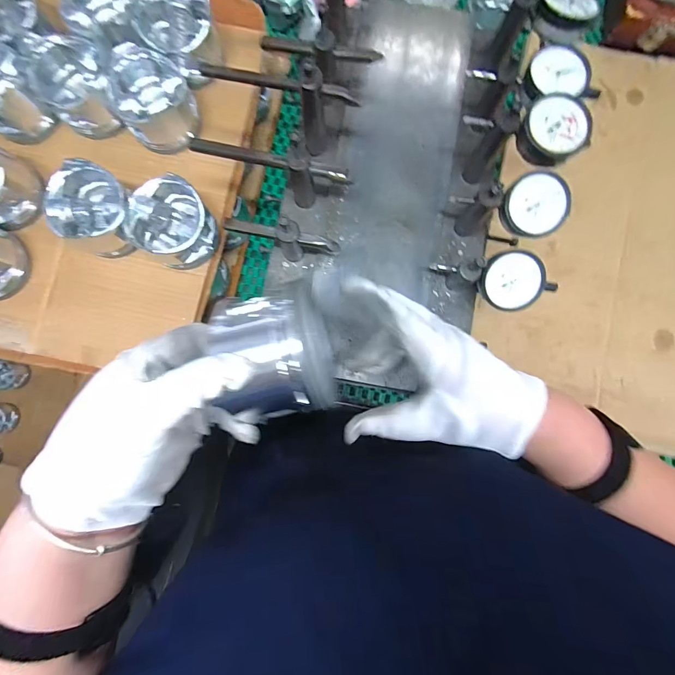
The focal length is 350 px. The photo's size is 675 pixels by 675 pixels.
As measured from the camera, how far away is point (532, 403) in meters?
0.232

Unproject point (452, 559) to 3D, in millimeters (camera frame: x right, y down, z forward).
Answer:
(73, 141, 225)

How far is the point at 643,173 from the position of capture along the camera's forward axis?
55.9 centimetres

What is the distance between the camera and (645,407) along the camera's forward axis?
0.518m

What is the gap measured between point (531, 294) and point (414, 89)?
0.260 metres

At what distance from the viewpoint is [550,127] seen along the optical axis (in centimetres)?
29.5

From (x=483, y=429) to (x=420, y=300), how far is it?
0.558 feet

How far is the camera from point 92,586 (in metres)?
0.202

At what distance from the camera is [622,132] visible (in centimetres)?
54.3

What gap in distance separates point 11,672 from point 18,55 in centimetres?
57.7

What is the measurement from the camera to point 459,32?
39.6 cm

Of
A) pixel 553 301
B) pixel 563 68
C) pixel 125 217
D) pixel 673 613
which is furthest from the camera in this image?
pixel 553 301

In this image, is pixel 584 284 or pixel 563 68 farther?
pixel 584 284

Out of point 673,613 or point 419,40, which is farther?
point 419,40

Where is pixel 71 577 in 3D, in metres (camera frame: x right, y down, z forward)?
(-0.146, 0.132, 0.195)

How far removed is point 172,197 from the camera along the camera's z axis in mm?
416

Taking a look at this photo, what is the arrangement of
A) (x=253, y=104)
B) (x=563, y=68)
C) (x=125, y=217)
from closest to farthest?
(x=563, y=68), (x=125, y=217), (x=253, y=104)

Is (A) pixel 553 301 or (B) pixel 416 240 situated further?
(A) pixel 553 301

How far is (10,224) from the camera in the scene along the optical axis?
1.387ft

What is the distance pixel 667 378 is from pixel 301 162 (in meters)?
0.596

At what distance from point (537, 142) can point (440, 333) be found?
7.69 inches

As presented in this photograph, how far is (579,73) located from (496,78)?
0.224 feet

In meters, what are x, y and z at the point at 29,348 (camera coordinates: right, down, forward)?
(-0.372, 0.014, 0.428)
